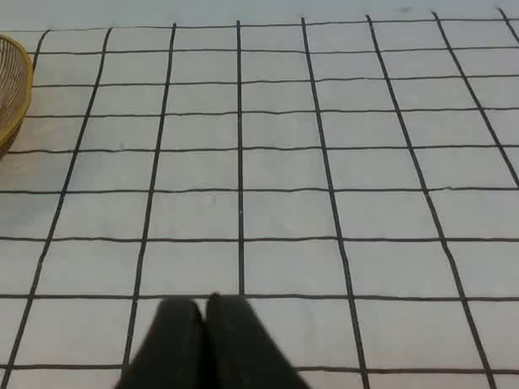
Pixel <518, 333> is 0.0 cm above the table.
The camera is 24.1 cm above the table.
